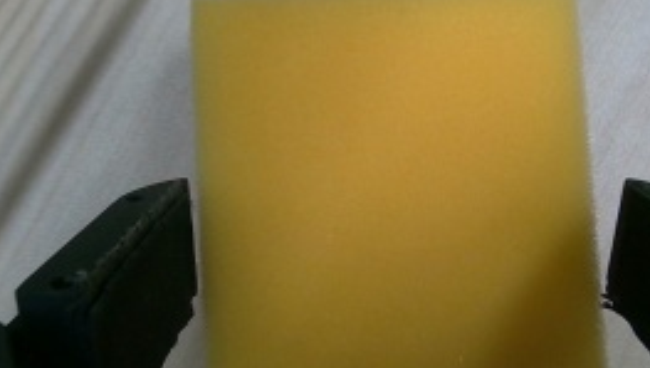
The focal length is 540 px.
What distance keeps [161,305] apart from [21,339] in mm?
21

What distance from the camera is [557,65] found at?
9.0 cm

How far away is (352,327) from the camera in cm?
8.5

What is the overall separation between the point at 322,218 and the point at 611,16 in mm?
88

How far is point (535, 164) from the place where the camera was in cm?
9.0

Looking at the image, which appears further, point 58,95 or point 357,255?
point 58,95

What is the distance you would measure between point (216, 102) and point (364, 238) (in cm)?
3.4

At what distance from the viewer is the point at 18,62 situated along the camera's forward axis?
0.126 meters

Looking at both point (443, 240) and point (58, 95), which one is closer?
point (443, 240)

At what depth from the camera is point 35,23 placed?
12.6cm

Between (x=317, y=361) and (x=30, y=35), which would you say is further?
(x=30, y=35)

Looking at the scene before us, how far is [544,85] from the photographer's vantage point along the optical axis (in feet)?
0.295

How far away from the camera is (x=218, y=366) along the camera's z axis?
0.278 feet

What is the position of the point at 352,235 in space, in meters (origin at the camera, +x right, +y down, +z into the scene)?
(0.005, 0.009, 0.091)

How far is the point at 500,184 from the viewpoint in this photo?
90 millimetres

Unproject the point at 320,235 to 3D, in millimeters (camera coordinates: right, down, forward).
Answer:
(-1, 9, 91)

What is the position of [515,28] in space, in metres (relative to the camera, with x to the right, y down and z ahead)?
(0.033, -0.027, 0.090)

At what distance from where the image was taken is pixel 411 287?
0.090 meters

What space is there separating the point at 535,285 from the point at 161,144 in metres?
0.085

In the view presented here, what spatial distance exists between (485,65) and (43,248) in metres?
0.104
